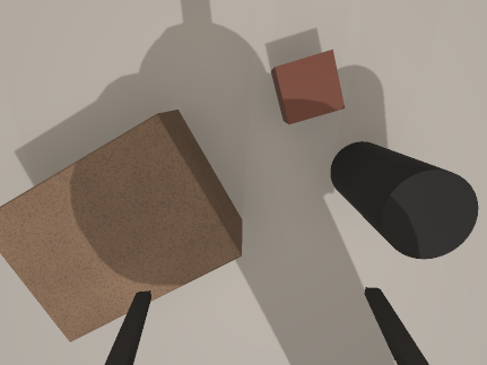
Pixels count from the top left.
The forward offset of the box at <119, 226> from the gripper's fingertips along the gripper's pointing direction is 0.020 m.
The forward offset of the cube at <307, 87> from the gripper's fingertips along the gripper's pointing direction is 0.056 m.
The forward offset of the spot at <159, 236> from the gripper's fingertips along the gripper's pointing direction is 0.018 m.
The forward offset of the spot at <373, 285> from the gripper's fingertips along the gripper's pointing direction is 0.056 m.
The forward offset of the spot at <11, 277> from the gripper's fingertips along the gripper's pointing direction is 0.065 m.
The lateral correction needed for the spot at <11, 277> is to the left.
